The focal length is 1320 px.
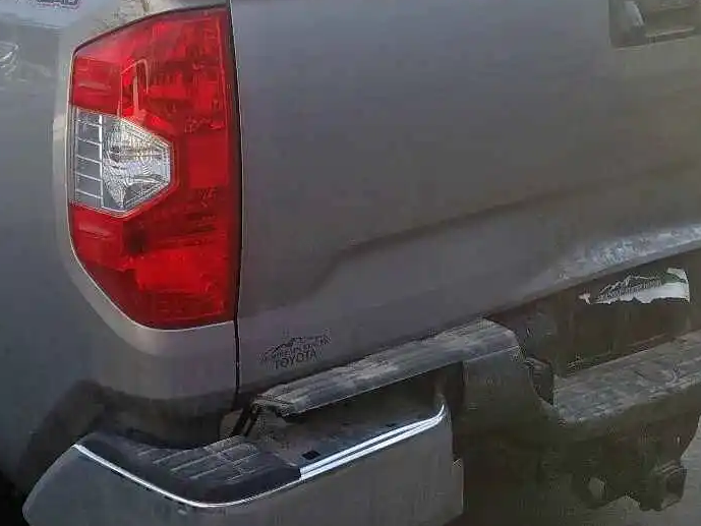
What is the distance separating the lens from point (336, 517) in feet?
6.78

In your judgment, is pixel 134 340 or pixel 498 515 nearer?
pixel 134 340

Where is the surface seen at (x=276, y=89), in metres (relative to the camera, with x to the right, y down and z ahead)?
(-0.12, -0.27, 2.04)

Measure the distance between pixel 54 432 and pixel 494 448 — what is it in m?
0.84

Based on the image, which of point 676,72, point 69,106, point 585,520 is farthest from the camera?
point 585,520

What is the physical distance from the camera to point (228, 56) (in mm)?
1992

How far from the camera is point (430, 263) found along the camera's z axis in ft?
7.72

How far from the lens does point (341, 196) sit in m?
2.16

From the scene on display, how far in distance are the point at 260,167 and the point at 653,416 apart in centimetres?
104

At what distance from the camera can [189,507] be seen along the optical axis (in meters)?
1.99

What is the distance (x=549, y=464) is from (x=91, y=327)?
105 cm

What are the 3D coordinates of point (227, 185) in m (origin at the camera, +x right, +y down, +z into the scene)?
(-0.19, -0.12, 2.03)

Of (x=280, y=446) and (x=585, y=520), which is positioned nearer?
(x=280, y=446)

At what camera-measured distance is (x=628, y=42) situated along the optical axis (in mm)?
2497

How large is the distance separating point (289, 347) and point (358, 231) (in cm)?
23

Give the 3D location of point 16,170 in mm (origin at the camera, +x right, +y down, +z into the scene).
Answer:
(-563, -156, 2186)

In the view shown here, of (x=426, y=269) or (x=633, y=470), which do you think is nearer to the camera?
(x=426, y=269)

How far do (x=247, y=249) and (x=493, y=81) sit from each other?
1.84 ft

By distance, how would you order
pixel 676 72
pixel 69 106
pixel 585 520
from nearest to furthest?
pixel 69 106 < pixel 676 72 < pixel 585 520

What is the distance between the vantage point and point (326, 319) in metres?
2.22

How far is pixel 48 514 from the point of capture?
2233 millimetres

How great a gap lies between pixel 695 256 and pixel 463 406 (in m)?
0.83

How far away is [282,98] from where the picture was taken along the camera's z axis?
6.73 ft
